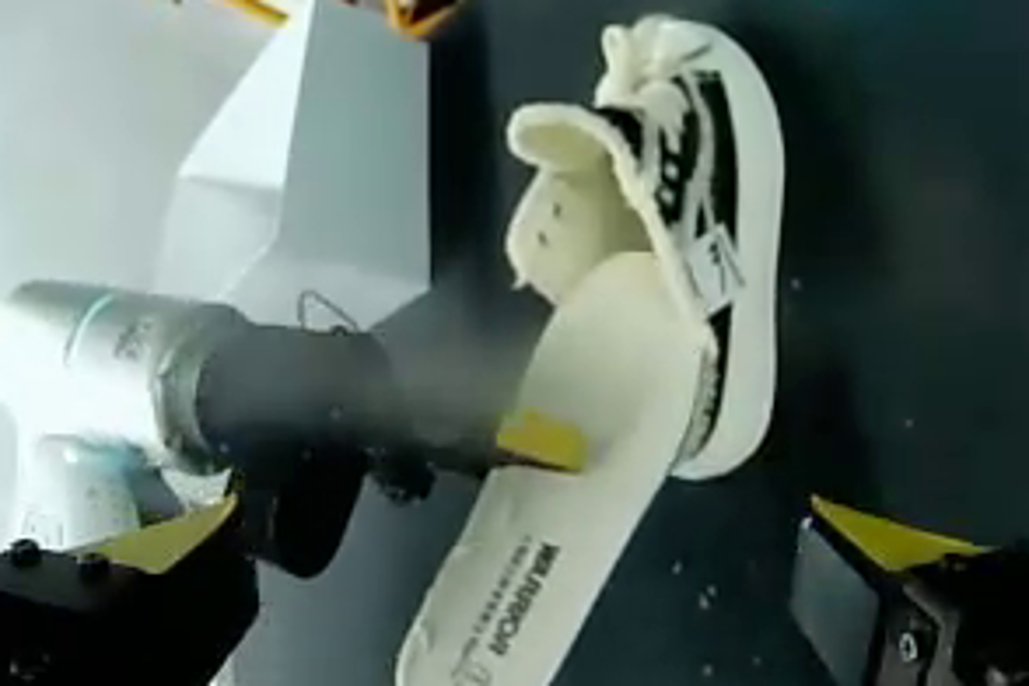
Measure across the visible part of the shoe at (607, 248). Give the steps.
Physical span ≈ 13.9 cm
Edges: (509, 248), (778, 248)
Span in the image = 778 - 509 = 269 px
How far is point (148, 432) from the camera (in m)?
0.338
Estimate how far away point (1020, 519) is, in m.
0.239
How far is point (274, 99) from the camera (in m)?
0.784
